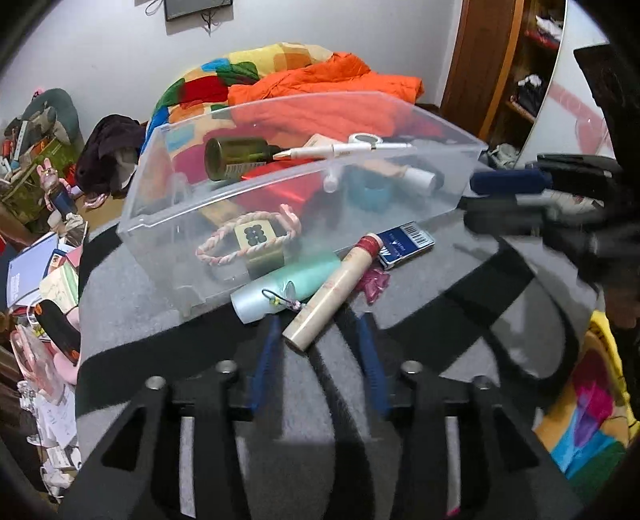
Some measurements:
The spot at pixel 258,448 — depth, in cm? Approximately 9.2 cm.
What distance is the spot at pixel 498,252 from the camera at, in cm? It's 17.7 cm away.
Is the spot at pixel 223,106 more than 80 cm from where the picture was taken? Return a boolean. false
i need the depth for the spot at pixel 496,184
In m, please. The camera is 0.125 m from the spot at pixel 496,184.
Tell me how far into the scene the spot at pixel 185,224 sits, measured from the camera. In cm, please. Close to 9.6 cm.
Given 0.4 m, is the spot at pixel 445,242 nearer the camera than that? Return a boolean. true
